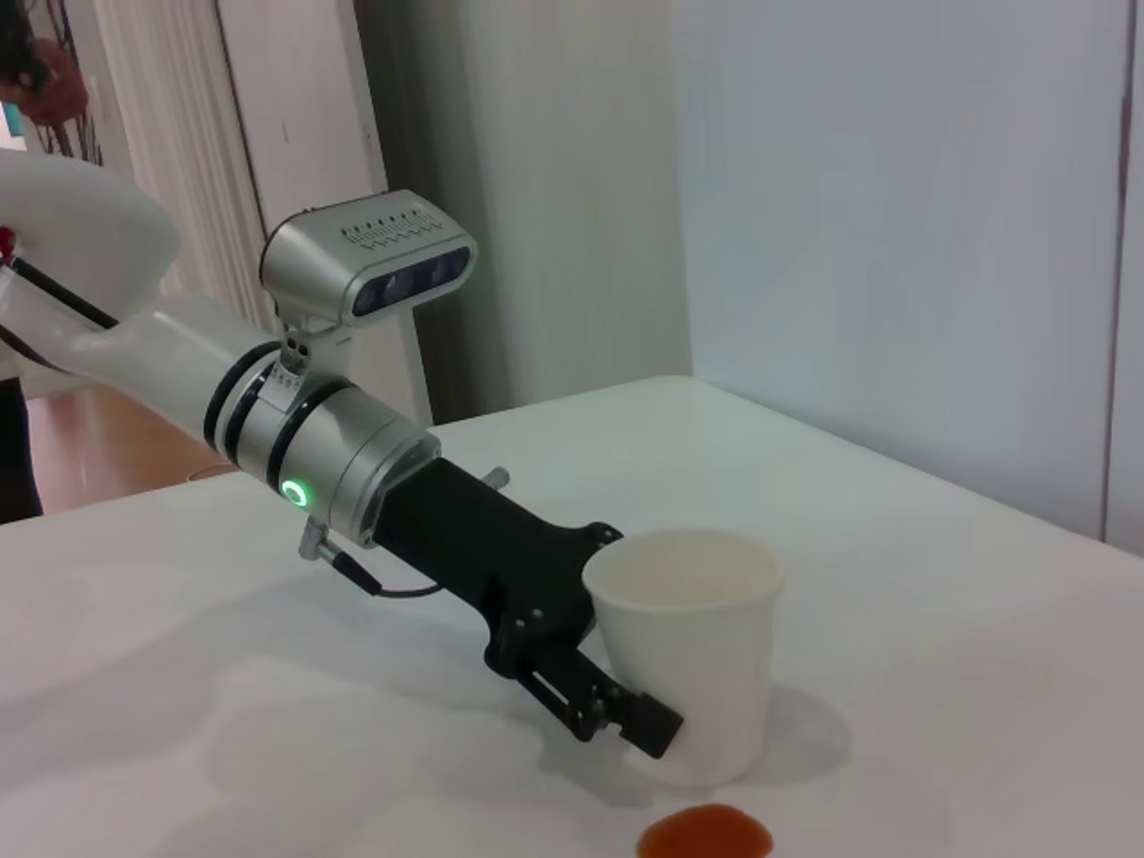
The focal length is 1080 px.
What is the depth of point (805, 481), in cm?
72.4
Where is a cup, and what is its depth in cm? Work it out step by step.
Pixel: (701, 653)
Opposite edges: (671, 531), (735, 778)
Apparent span = sqrt((735 - 671)^2 + (778 - 531)^2) = 255 px
Actual span ≈ 10.1 cm
Depth = focal length * actual span / apparent span = 1080 * 10.1 / 255 = 42.8 cm
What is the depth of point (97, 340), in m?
0.451
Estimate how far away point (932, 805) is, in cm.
40.9
